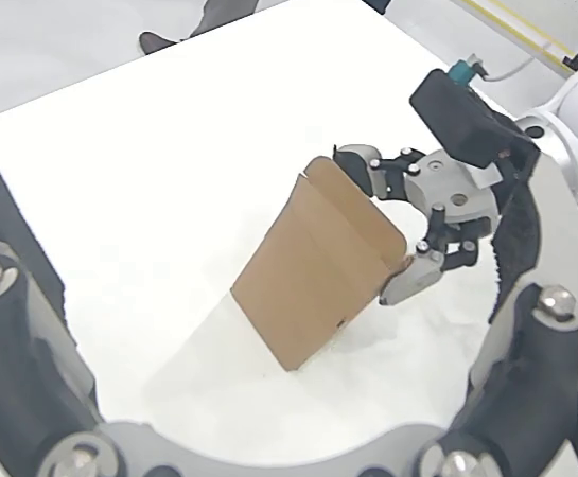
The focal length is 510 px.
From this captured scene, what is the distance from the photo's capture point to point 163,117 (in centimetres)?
50.8

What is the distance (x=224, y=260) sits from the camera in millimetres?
449

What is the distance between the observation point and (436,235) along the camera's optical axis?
382 millimetres

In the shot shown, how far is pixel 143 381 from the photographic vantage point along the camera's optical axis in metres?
0.362

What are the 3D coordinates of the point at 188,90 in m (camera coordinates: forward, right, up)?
(0.545, -0.112, 0.163)

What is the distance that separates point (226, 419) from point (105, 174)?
22.2cm

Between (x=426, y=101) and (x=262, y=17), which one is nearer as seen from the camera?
(x=426, y=101)

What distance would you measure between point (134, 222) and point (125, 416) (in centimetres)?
15.2

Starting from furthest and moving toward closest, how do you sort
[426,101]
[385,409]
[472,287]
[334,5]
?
1. [334,5]
2. [472,287]
3. [385,409]
4. [426,101]

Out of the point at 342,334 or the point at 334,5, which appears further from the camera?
the point at 334,5

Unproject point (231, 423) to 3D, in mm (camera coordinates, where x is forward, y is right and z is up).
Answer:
(376, -40, -125)

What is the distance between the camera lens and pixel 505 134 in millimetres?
311

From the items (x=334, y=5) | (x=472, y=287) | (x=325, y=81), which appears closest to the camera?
(x=472, y=287)

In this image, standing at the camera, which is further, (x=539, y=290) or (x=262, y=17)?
(x=262, y=17)

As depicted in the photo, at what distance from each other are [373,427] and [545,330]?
0.368m

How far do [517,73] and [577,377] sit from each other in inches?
115.04

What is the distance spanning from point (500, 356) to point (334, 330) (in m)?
0.285

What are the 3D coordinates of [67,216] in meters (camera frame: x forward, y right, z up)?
(0.402, -0.176, 0.016)

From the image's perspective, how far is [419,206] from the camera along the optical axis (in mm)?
414

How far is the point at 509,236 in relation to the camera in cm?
11.1

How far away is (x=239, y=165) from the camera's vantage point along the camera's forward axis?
518 mm

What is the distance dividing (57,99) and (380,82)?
1.529ft

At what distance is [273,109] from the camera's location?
591 mm
